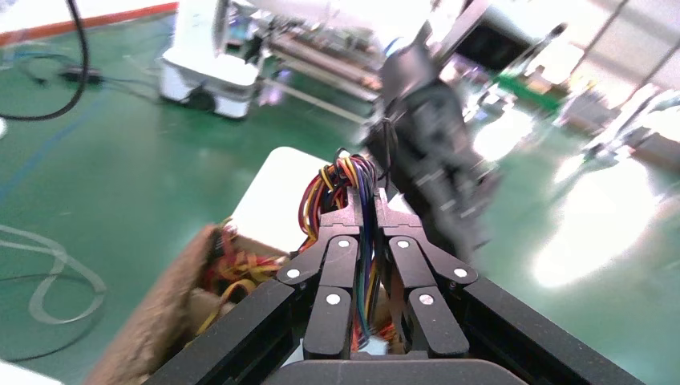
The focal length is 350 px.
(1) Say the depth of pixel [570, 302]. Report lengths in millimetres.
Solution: 2249 mm
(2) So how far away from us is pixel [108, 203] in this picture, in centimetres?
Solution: 165.4 cm
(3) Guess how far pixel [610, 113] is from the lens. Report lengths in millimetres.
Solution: 4740 mm
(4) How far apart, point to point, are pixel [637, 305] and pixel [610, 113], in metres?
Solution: 3.329 m
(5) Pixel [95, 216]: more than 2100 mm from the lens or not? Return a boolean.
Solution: false
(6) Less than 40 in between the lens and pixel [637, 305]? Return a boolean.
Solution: false
